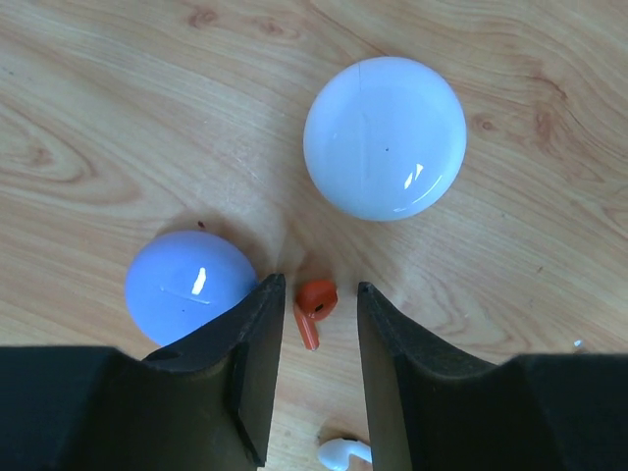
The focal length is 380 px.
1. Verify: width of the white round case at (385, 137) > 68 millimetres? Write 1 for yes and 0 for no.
0
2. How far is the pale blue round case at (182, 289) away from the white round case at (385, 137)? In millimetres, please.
84 millimetres
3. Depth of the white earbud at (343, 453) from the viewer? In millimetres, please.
179 millimetres
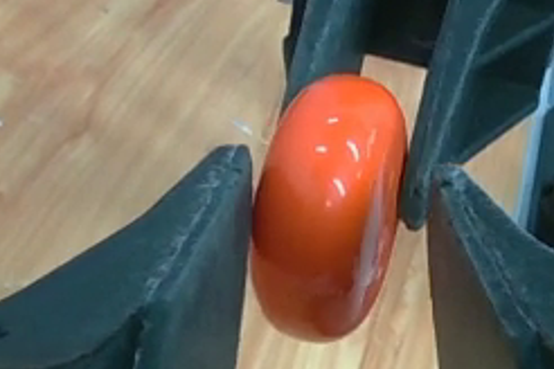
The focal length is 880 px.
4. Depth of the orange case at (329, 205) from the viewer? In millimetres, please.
143 millimetres
